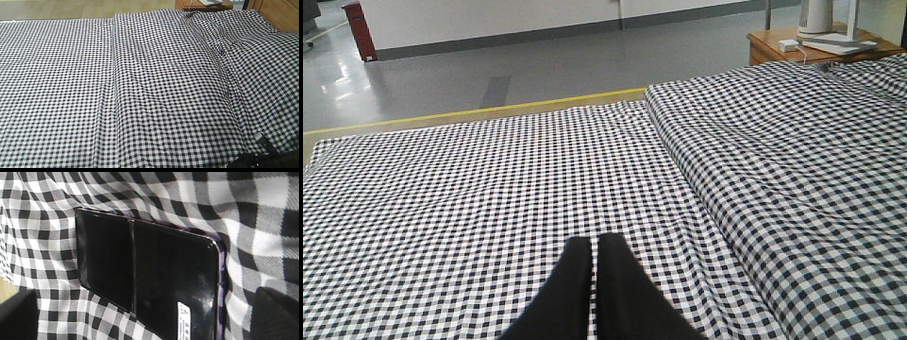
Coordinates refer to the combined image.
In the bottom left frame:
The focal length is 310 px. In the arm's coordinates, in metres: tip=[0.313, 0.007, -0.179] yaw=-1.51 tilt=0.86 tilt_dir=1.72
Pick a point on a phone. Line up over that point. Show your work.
Phone: pixel (146, 287)
Spot straight below the gripper: (224, 271)
Offset right in the picture ≈ -0.055 m
Offset up in the picture ≈ -0.039 m
Picture right, in the arm's axes = (cos(yaw), sin(yaw)) = (cos(-1.51), sin(-1.51)) = (0.061, -0.998)
Picture up, in the arm's axes = (-sin(yaw), cos(yaw)) = (0.998, 0.061)
Move = offset right × picture right + offset up × picture up = -0.055 × (0.061, -0.998) + (-0.039) × (0.998, 0.061) = (-0.042, 0.053) m
New position = tip + move = (0.313, 0.007) + (-0.042, 0.053) = (0.271, 0.060) m
Length of the move = √((-0.042)² + 0.053²) = 0.068 m
Lined up already (within 0.02 m)? 0.068 ≥ 0.02, so no
